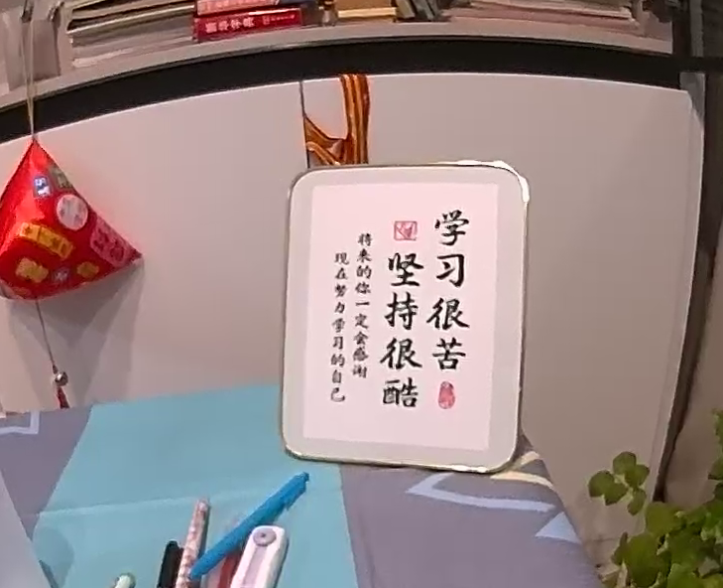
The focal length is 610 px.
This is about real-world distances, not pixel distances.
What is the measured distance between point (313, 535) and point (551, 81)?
619mm

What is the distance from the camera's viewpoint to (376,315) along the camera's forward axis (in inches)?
18.91

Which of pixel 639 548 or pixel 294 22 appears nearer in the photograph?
pixel 639 548

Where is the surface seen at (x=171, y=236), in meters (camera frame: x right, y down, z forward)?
(-0.242, -0.081, 0.765)

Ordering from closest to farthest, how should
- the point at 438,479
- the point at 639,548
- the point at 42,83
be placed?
the point at 438,479 → the point at 639,548 → the point at 42,83

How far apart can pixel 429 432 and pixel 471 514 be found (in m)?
0.076

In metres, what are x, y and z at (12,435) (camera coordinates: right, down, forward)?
(-0.371, 0.130, 0.561)

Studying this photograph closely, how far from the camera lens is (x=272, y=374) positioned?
0.833 metres

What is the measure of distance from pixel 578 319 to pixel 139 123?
2.099ft

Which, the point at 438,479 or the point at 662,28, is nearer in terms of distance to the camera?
the point at 438,479

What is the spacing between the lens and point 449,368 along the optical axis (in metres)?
0.462

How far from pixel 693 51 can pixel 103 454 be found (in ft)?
2.861

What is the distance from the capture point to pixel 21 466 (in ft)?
1.647

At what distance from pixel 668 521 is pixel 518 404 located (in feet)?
1.143

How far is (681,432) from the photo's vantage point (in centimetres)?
94.4

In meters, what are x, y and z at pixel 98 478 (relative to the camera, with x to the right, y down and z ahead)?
(-0.228, 0.149, 0.474)

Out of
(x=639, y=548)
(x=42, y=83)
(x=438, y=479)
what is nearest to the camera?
(x=438, y=479)

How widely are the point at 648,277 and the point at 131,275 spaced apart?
71.1cm

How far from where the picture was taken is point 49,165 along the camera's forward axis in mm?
681

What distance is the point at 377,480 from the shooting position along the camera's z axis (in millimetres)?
449

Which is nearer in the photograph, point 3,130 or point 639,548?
point 639,548

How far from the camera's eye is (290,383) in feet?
1.611

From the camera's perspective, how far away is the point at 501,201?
46.8 centimetres
